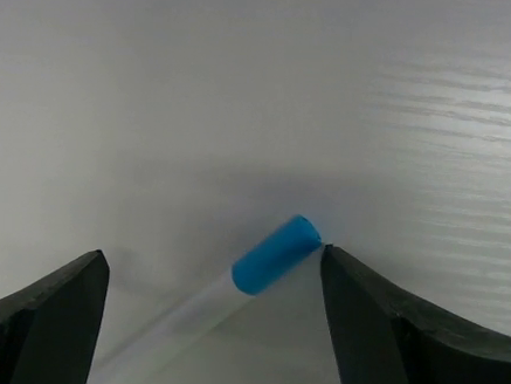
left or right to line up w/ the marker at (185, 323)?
Left

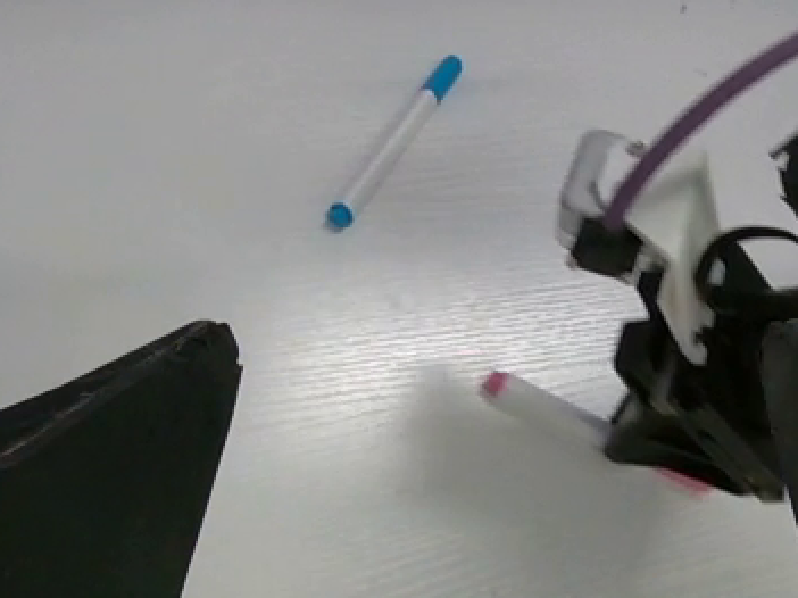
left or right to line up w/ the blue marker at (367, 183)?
Left

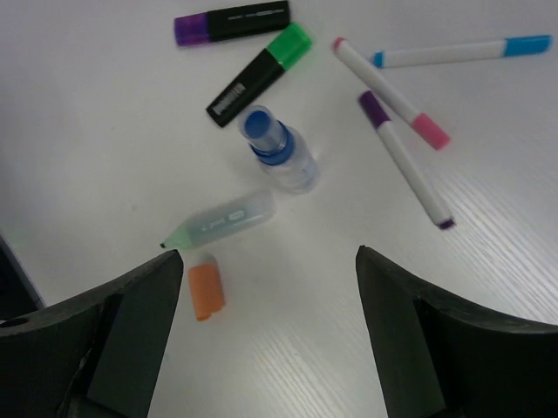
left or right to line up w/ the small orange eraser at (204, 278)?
Left

